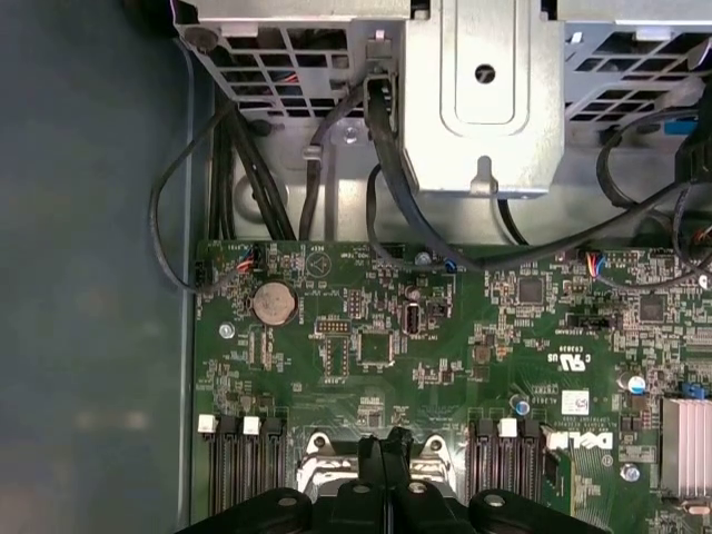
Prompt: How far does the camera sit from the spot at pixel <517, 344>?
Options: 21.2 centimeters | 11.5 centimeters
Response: 21.2 centimeters

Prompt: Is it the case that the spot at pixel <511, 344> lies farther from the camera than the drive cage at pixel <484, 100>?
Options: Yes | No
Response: Yes

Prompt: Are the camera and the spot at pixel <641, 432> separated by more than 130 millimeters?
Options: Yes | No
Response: Yes

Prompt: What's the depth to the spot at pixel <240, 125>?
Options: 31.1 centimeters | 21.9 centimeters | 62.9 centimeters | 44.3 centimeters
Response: 21.9 centimeters

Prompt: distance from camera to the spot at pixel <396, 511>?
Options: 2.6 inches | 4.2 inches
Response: 4.2 inches

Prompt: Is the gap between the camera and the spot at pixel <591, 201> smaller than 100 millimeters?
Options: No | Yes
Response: No

